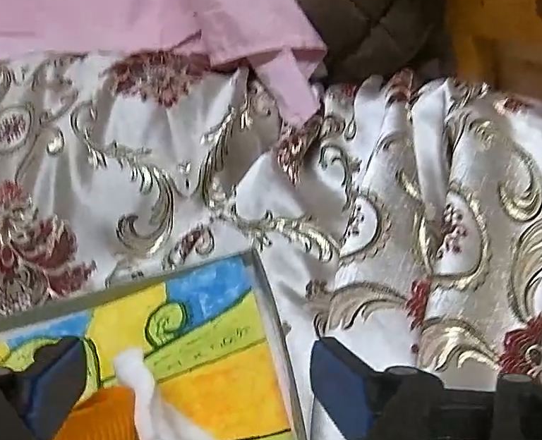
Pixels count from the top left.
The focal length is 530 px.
The point at (288, 176) and the point at (148, 324): which is further from the camera?
=> The point at (288, 176).
Distance, the cup @ (98, 432) to the point at (540, 154)?
=> 30.5 centimetres.
Estimate the distance from the camera to the point at (285, 71).
=> 57.6 centimetres.
Tell me the distance from the camera to the cup @ (98, 432).
=> 22.2 centimetres.
